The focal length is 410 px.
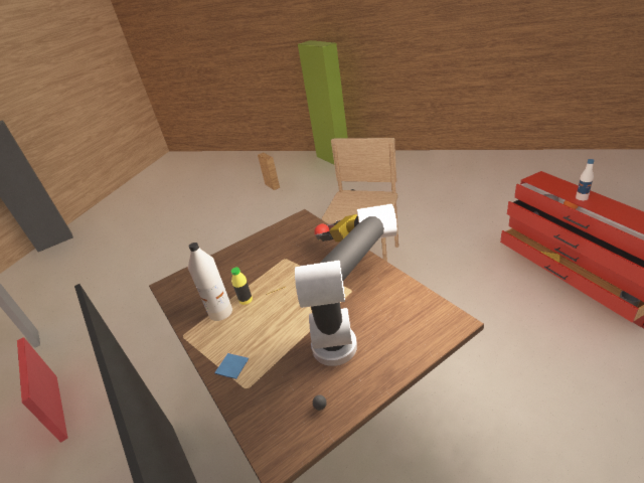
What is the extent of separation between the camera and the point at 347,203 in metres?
2.807

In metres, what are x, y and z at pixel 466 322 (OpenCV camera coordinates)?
(0.461, 0.259, 1.321)

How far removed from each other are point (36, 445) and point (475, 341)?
7.921 ft

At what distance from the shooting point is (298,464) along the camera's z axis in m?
1.037

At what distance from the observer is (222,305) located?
1.471 metres

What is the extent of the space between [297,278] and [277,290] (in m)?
0.546

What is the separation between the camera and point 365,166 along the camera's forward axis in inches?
109.48

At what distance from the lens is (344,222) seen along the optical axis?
1518mm

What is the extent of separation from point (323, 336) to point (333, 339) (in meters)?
0.031

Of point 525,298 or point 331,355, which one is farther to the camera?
point 525,298

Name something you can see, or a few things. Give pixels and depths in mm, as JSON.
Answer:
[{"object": "tile", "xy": [231, 365], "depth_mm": 1315}, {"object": "bottle", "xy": [240, 287], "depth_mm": 1498}]

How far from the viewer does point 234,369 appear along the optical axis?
1.300 m

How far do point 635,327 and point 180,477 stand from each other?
2.334 m

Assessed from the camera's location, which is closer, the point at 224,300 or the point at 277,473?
the point at 277,473

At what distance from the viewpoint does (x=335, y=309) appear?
3.726ft

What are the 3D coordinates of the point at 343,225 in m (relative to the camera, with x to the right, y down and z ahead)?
(0.079, -0.057, 1.506)

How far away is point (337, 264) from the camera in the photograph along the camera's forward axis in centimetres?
107.0
